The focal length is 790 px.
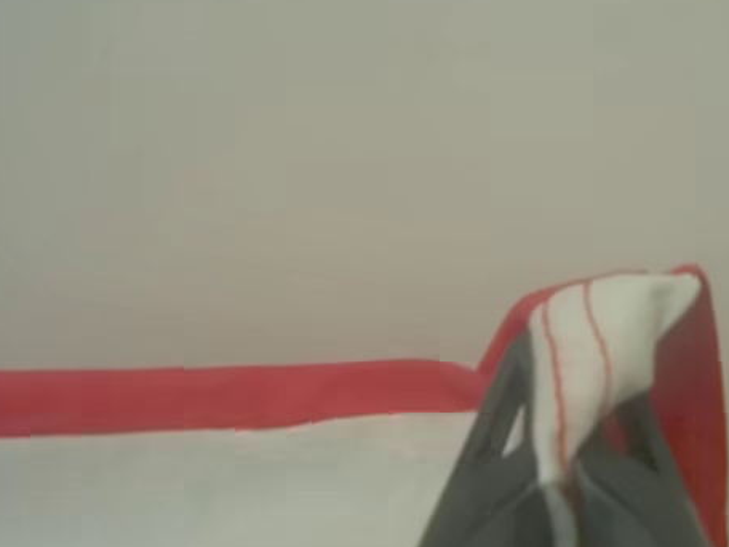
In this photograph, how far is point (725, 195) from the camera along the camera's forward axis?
0.236m

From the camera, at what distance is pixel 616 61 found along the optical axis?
24.6cm

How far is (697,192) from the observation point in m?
0.241

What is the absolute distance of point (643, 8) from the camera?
0.238m
